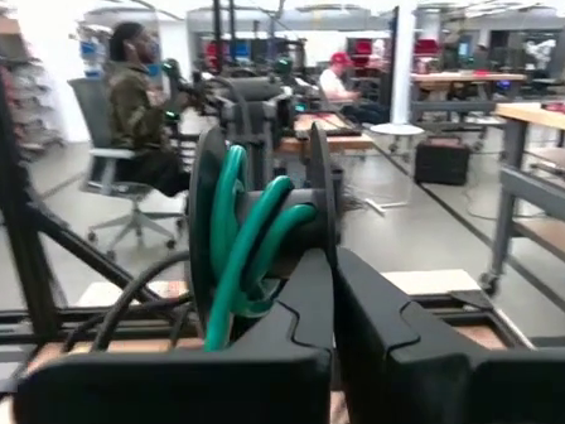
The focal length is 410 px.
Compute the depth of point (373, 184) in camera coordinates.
3839 mm
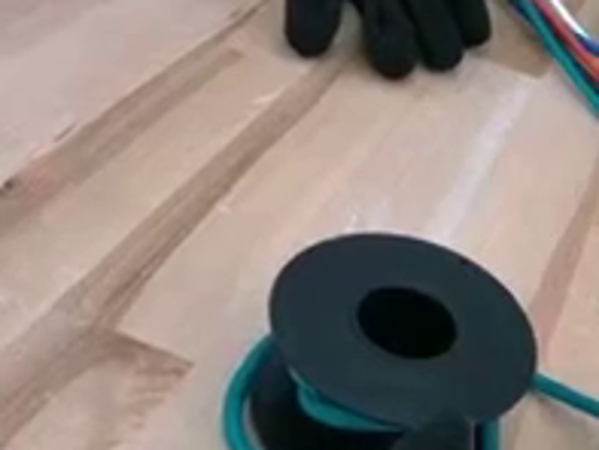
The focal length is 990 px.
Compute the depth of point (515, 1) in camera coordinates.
519 mm
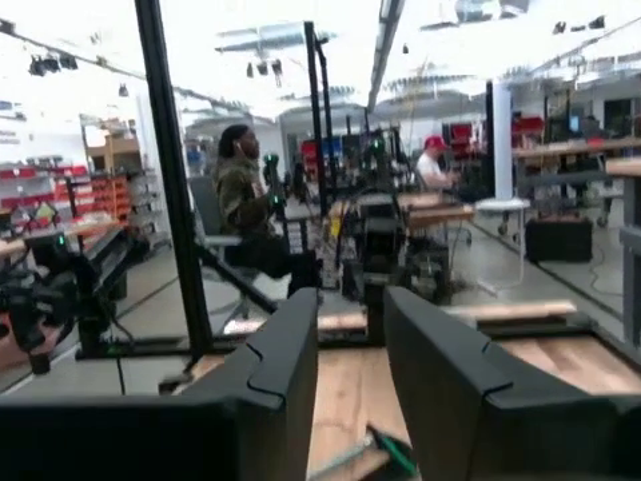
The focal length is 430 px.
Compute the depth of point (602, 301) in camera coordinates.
2835 mm
